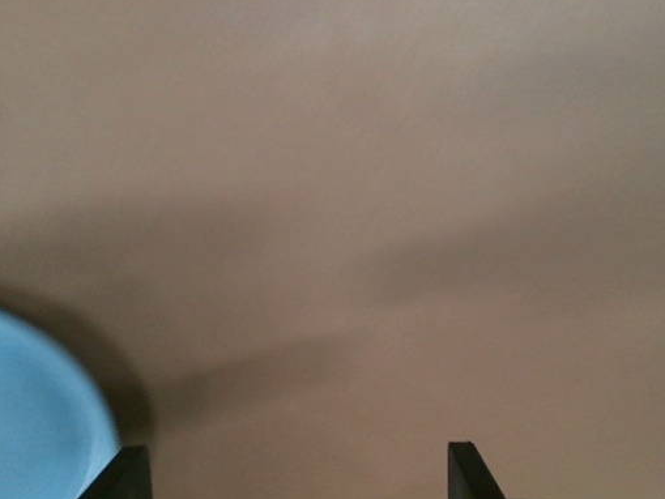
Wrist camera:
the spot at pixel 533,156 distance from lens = 28 cm
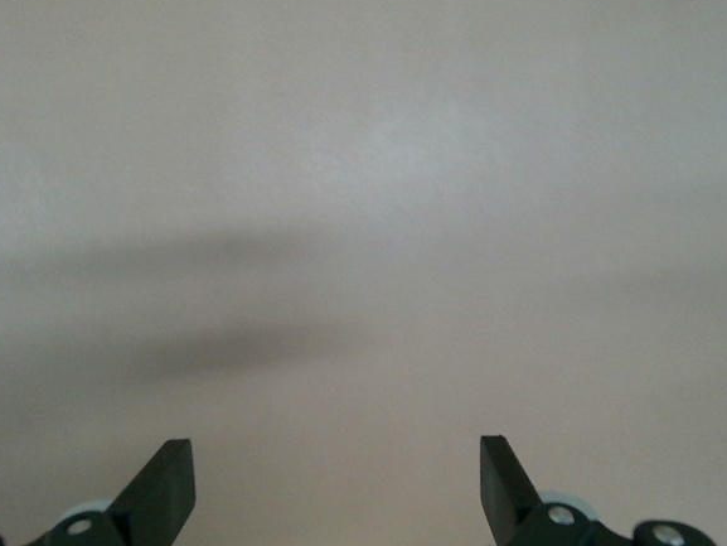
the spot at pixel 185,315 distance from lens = 45 cm
